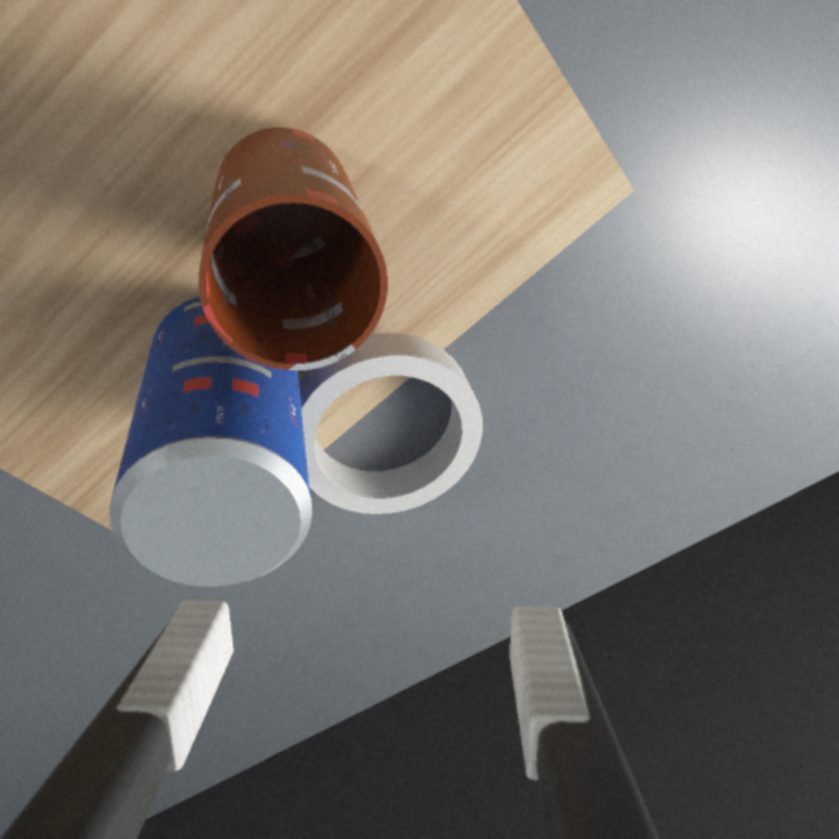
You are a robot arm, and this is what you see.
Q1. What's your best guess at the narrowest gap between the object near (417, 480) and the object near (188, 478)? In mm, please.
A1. 6

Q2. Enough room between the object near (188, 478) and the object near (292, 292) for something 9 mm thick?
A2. Yep.

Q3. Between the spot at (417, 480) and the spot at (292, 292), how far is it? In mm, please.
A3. 139

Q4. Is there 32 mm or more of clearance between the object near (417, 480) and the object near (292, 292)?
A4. Yep.

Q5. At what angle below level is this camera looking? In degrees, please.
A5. 54

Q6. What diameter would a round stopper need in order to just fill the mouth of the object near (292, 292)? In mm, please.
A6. 54

